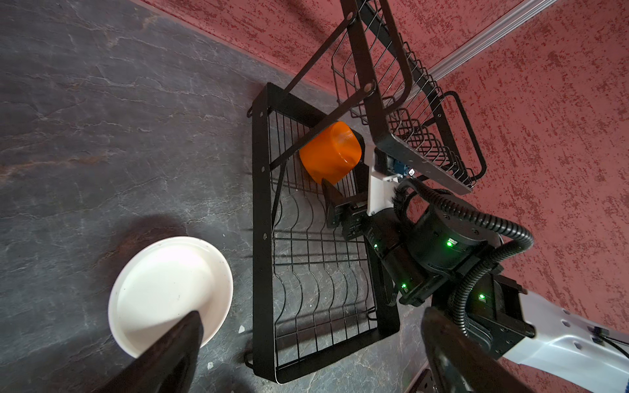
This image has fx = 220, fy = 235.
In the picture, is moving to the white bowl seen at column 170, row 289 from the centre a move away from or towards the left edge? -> towards
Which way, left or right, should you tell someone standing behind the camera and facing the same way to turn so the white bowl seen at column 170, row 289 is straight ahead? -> left
